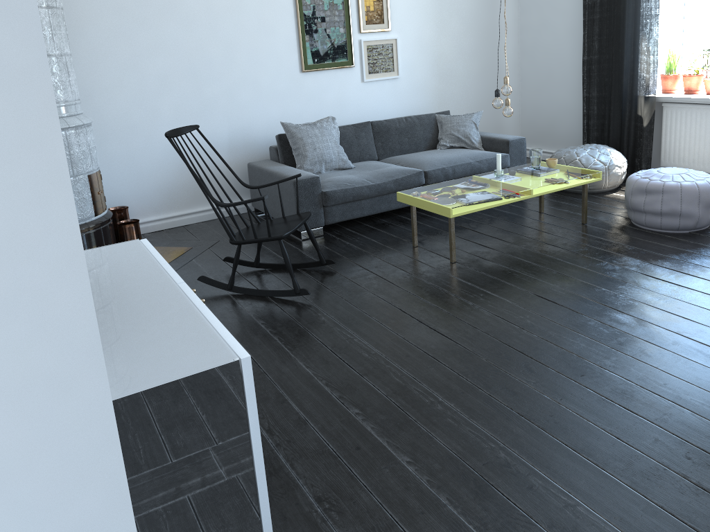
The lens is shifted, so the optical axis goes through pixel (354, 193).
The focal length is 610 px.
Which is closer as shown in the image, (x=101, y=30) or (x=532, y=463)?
(x=532, y=463)

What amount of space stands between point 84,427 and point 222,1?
5.06 meters

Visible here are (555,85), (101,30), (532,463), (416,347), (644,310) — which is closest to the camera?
(532,463)

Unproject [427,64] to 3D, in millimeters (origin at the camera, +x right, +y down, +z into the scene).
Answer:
(755, -1341, 6364)

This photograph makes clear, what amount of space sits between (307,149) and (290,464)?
322 cm

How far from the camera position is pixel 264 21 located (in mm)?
5417

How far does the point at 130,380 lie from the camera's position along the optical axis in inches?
324

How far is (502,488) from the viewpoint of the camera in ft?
6.50

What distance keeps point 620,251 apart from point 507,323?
1324mm

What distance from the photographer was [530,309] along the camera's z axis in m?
3.24

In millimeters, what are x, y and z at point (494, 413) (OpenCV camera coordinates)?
(542, 857, 2370)

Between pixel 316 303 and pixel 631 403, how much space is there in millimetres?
1736

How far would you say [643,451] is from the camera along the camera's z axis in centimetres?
210

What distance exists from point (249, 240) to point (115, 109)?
209 centimetres

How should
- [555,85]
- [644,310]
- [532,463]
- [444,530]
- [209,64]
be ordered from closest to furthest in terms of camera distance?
[444,530]
[532,463]
[644,310]
[209,64]
[555,85]

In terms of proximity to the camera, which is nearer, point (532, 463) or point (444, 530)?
point (444, 530)

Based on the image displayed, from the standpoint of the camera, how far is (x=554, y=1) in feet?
21.0

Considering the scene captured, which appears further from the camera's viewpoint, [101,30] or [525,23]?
[525,23]

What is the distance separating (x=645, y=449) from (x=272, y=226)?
238cm

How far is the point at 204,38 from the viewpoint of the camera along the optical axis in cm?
518

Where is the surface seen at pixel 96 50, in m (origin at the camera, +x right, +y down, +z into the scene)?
(-2.02, -1.12, 4.78)

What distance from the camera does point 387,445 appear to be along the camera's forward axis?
7.33ft

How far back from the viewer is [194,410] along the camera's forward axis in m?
1.40
